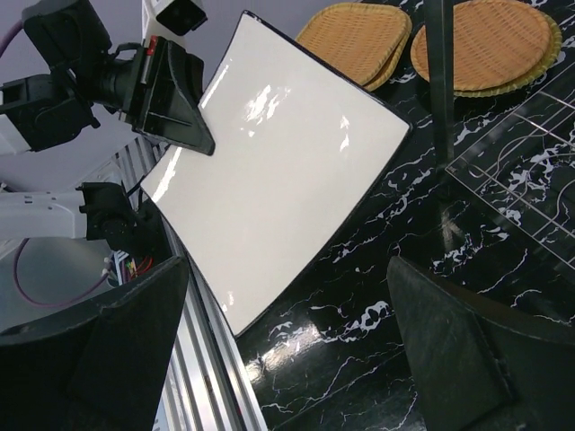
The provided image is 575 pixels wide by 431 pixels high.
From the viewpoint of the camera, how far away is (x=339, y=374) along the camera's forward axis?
16.31 inches

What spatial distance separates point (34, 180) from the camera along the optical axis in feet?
2.558

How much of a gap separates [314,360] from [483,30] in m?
0.537

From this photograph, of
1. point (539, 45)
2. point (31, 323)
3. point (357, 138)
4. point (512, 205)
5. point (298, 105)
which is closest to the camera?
point (31, 323)

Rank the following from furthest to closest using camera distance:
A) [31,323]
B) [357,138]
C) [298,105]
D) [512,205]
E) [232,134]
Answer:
[512,205], [232,134], [298,105], [357,138], [31,323]

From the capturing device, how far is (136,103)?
1.180 feet

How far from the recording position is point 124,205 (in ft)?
1.768

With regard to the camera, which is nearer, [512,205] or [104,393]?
[104,393]

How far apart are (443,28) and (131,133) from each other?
2.395 ft

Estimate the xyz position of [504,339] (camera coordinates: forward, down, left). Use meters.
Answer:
(0.068, 0.023, -0.042)

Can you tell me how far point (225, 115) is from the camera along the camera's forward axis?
1.123ft

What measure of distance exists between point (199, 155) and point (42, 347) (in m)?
0.311

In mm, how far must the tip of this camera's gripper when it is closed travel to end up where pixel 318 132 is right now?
165

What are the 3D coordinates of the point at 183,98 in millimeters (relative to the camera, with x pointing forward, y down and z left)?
(354, -122, 108)

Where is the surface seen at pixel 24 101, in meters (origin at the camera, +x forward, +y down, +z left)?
(0.373, -0.127, 0.286)

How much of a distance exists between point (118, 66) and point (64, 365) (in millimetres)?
397

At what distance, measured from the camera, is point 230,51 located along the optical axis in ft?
1.105

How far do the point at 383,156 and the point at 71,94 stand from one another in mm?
350

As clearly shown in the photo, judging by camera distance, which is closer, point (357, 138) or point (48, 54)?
point (357, 138)

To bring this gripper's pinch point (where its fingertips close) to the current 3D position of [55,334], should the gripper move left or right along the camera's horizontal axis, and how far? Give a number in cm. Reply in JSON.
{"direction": "left", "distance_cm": 4.7}

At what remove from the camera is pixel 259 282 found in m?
0.290

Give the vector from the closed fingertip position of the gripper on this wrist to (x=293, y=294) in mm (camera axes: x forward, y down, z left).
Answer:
(335, 85, -5)

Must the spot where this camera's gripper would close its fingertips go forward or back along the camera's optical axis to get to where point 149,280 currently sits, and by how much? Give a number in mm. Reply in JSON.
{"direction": "back", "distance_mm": 36}

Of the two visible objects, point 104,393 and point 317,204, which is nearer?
point 104,393

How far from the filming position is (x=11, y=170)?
0.742 meters

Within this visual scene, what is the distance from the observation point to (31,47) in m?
0.612

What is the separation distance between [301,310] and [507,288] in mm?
244
